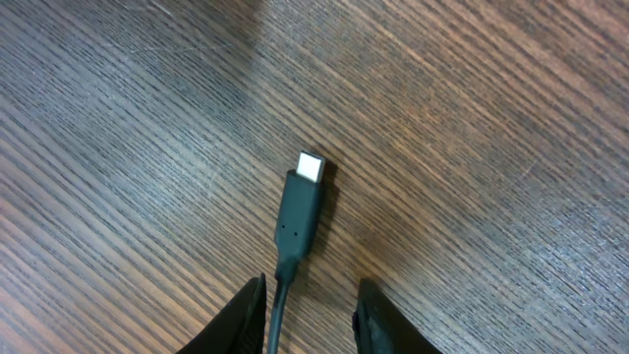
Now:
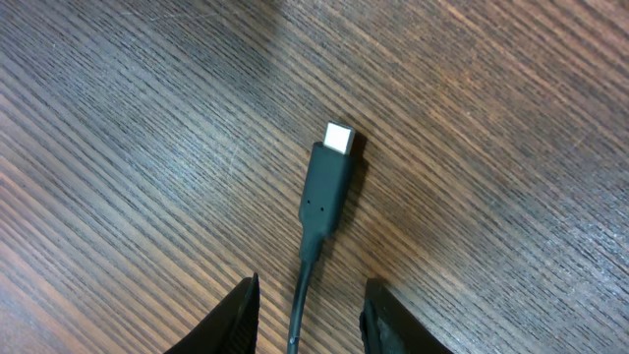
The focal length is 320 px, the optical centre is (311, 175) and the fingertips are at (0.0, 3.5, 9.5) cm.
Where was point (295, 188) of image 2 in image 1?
[271, 212]
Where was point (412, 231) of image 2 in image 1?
[381, 253]
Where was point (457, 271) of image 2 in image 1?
[424, 291]
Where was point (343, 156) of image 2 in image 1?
[314, 184]
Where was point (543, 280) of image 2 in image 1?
[502, 298]
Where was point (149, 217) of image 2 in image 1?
[129, 240]
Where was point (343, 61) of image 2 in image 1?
[313, 95]
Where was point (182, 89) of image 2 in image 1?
[161, 118]
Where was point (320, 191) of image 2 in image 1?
[294, 216]
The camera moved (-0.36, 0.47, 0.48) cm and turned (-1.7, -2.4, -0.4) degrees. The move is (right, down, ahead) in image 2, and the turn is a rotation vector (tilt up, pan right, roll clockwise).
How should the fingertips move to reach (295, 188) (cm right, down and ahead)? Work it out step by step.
Same point in image 1: (271, 212)
Lens distortion: small
Without the rotation = (271, 212) rotated by (1.7, 2.4, 0.4) degrees = (284, 202)
Disparity in y = 202 - 188 = 14 px
Pixels from centre = 202 - 175 = 27 px
Depth = (focal length * move down - pixels from centre * move ahead) / disparity = (320 * 0.47 - 27 * 0.48) / 14 = (150.4 - 12.96) / 14 = 137.44 / 14 = 9.8 cm
Right of the camera = (x - centre x) * depth / focal length = (295 - 311) * 9.8 / 320 = -0.5 cm
Down from the camera = (y - centre y) * depth / focal length = (188 - 175) * 9.8 / 320 = 0.4 cm
Offset = (right, down, depth) - fingertips = (-0.5, 0.4, 9.8) - (0.0, 3.5, 9.5) = (-0.5, -3.1, 0.3) cm
Between the fingers? no
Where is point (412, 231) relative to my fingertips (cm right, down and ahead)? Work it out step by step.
Same point in image 1: (381, 253)
Lens distortion: small
Without the rotation = (381, 253) rotated by (1.7, 2.4, 0.4) degrees = (394, 244)
Disparity in x = 394 - 412 = -18 px
Pixels from centre = 394 - 311 = 83 px
Depth = (focal length * move right - pixels from centre * move ahead) / disparity = (320 * (-0.36) - 83 * 0.48) / (-18) = (-115.2 - 39.84) / (-18) = -155.04 / (-18) = 8.6 cm
Right of the camera = (x - centre x) * depth / focal length = (412 - 311) * 8.6 / 320 = 2.7 cm
Down from the camera = (y - centre y) * depth / focal length = (231 - 175) * 8.6 / 320 = 1.5 cm
Offset = (right, down, depth) - fingertips = (2.7, 1.5, 8.6) - (0.0, 3.5, 9.5) = (2.7, -2.0, -0.9) cm
Between the fingers? no
